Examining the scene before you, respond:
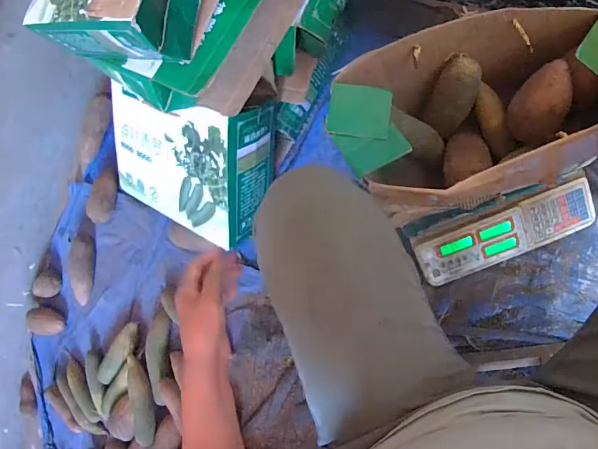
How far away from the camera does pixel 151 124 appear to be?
768mm

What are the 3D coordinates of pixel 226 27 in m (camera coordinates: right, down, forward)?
(-0.110, -0.271, 0.569)

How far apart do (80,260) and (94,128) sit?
1.122 ft

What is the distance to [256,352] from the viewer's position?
2.790 feet

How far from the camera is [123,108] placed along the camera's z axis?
0.806 m

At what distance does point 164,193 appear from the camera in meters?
0.824

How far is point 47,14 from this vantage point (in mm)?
479

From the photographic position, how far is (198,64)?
571 millimetres

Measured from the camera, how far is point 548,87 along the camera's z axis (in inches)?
18.05

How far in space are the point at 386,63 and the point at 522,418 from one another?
0.432 metres

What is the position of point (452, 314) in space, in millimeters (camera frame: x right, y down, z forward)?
(272, 163, 747)

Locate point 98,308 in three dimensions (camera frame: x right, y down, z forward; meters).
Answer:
(-0.505, 0.200, 1.003)

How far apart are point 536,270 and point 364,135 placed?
1.404 feet

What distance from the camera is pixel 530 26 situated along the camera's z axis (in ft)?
1.437

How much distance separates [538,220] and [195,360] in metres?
0.565

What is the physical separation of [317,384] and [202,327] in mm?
131

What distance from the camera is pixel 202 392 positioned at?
1.348 ft
